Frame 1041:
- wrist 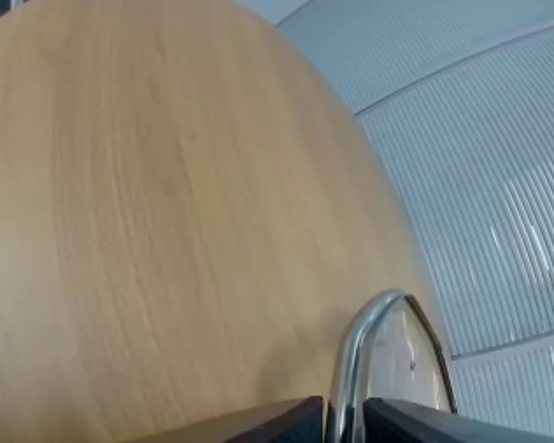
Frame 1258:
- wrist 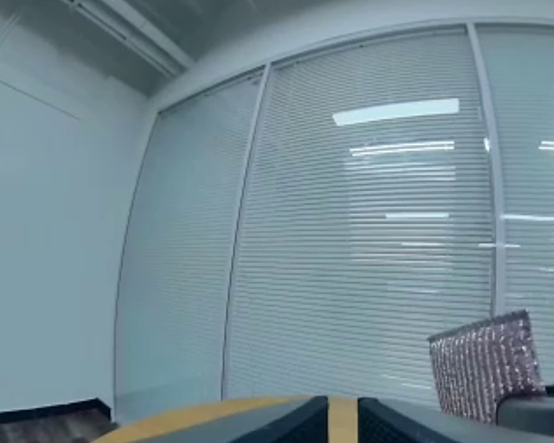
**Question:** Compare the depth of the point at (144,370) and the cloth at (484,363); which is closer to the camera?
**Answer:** the cloth at (484,363)

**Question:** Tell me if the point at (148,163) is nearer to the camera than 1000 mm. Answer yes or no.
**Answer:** no

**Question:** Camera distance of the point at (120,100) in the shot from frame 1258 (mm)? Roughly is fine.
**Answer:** approx. 2014 mm

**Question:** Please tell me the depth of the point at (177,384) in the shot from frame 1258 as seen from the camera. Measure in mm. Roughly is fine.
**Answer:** approx. 1224 mm

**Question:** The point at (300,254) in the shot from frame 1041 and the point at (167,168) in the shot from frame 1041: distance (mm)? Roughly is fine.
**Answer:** approx. 128 mm

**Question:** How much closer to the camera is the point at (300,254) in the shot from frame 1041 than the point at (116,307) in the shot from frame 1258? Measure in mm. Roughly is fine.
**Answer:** 1506 mm

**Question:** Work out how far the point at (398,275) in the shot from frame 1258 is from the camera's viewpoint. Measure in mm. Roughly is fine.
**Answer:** approx. 803 mm

